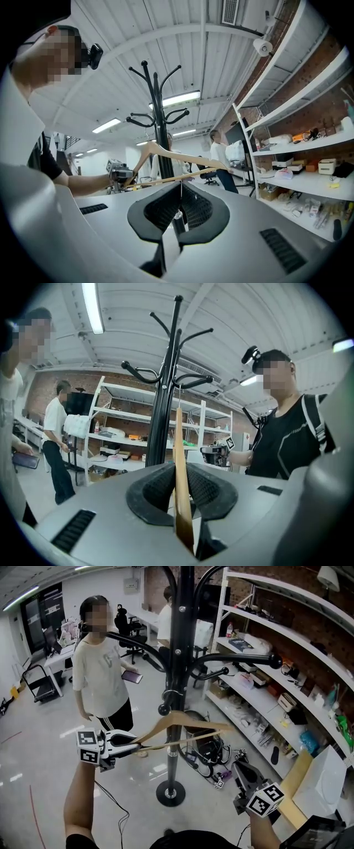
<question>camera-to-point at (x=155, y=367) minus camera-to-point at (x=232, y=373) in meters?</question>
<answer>0.32 meters.</answer>
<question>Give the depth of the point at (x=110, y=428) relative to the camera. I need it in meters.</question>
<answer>1.23 meters.</answer>
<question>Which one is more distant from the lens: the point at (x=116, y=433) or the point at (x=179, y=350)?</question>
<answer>The point at (x=116, y=433).</answer>
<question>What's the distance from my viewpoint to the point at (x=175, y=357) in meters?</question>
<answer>0.24 meters.</answer>
